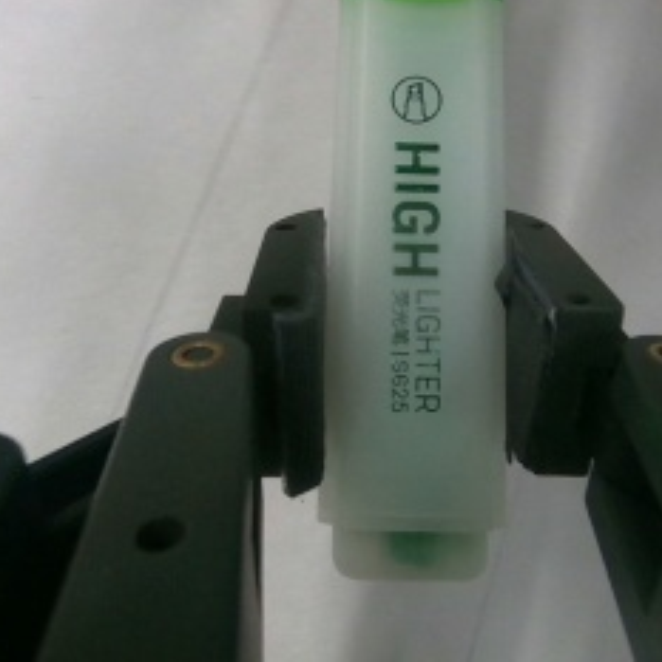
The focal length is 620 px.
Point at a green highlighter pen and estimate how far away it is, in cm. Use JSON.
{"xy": [413, 481], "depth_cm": 7.3}
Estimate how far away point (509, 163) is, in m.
0.147
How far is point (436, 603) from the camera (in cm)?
12.6
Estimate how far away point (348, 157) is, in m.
0.081
